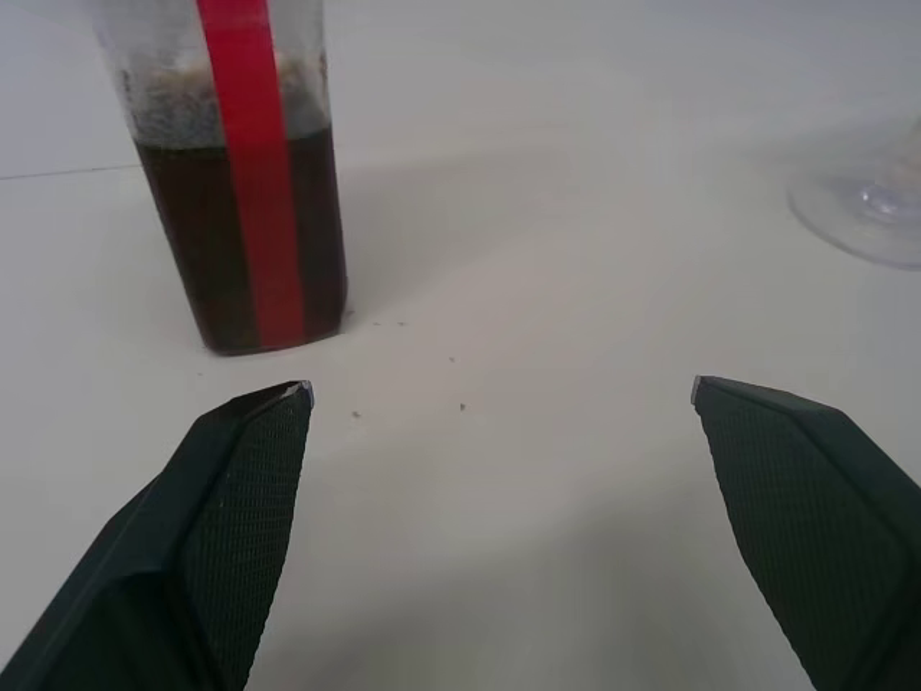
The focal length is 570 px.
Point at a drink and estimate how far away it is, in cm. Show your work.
Location: (196, 245)
Opposite edges: (147, 179), (333, 163)
Apparent size = sqrt((333 - 147)^2 + (179 - 163)^2) = 187 px
Real size: about 4.2 cm
Depth = focal length * real size / apparent size = 570 * 4.2 / 187 = 12.8 cm
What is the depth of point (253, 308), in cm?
14.7
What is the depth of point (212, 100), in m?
0.118
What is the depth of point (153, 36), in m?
0.109
